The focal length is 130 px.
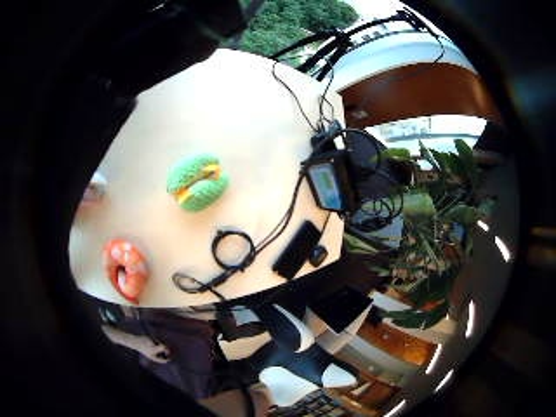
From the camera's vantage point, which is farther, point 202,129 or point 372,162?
point 372,162

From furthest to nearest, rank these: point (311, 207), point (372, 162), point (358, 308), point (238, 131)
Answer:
1. point (372, 162)
2. point (358, 308)
3. point (311, 207)
4. point (238, 131)

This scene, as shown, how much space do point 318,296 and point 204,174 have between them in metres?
1.73

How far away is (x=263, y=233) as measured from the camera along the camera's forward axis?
0.877 feet

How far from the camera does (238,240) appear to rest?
0.24m

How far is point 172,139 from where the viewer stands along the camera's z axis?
6.54 inches

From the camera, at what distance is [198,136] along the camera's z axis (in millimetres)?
187

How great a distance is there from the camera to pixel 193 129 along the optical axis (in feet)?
0.59

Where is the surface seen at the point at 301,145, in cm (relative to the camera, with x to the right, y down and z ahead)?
(4.4, -12.9, 28.7)

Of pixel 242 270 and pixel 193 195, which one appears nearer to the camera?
pixel 193 195

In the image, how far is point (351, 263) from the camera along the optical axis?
5.207 feet

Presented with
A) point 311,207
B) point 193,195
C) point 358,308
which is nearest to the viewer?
point 193,195

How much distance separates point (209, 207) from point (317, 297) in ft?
5.41

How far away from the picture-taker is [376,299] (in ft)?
7.39

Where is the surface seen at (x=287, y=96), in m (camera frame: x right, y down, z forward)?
(0.012, -0.244, 0.253)

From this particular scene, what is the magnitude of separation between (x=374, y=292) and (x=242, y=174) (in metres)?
4.01

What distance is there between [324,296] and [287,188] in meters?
1.66

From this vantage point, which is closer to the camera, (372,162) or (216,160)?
(216,160)

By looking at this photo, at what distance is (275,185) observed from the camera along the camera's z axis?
268 millimetres

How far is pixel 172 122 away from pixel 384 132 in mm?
3092

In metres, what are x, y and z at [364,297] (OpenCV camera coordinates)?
(0.969, 1.152, 1.151)

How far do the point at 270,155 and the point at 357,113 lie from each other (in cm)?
126.2

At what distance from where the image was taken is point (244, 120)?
0.22 m
